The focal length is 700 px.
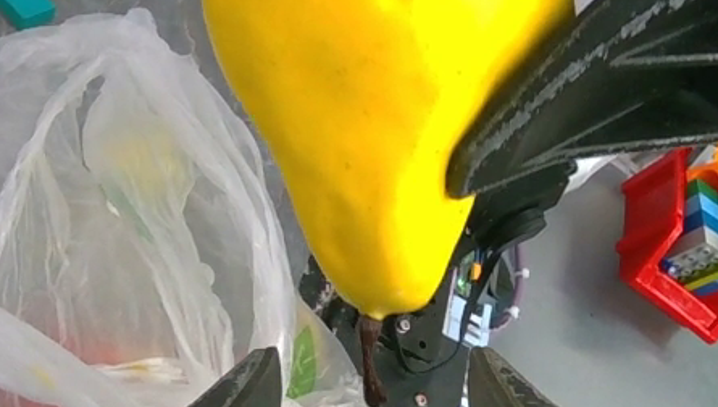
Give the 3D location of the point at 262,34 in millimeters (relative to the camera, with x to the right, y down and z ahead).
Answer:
(-17, -29, 127)

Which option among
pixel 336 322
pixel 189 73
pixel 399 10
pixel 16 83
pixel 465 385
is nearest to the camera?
pixel 399 10

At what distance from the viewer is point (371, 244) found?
13.3 cm

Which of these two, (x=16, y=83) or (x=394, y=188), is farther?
(x=16, y=83)

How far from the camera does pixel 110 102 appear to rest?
30.6 centimetres

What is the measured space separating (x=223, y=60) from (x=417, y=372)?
38.3cm

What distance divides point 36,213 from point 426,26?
21.1 centimetres

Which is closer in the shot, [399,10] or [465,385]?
[399,10]

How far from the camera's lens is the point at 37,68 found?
32.1 centimetres

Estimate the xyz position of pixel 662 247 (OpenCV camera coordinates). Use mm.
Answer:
(280, 41, 634)

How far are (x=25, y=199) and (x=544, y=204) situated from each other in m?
0.304

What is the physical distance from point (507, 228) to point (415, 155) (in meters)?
0.331

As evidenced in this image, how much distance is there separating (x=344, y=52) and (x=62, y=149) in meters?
0.208

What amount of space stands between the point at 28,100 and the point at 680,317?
0.588 meters

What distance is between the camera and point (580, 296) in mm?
636

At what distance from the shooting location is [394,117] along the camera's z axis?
0.124 m

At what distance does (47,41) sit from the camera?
0.329 meters

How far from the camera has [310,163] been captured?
134 mm

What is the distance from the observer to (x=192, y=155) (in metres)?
0.270

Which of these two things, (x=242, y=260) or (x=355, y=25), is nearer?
(x=355, y=25)

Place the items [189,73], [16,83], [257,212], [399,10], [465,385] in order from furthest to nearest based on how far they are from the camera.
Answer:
1. [465,385]
2. [16,83]
3. [189,73]
4. [257,212]
5. [399,10]

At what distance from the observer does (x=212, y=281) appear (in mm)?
284

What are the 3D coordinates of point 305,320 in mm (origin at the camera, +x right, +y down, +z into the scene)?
(-30, 66, 388)
